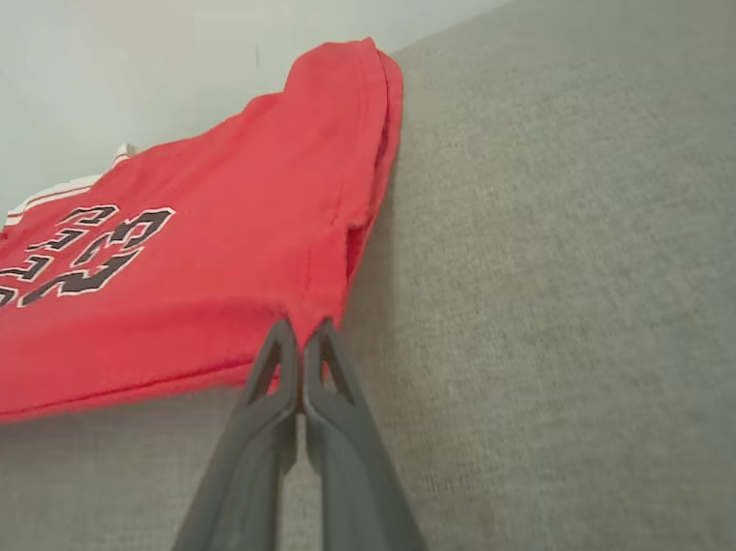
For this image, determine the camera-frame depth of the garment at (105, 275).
24.5 centimetres.
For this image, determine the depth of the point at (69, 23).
46.8 centimetres.
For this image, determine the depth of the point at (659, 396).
12.3 centimetres.
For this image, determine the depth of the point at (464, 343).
15.2 centimetres.
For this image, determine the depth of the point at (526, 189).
18.6 centimetres.
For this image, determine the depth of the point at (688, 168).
16.6 centimetres.
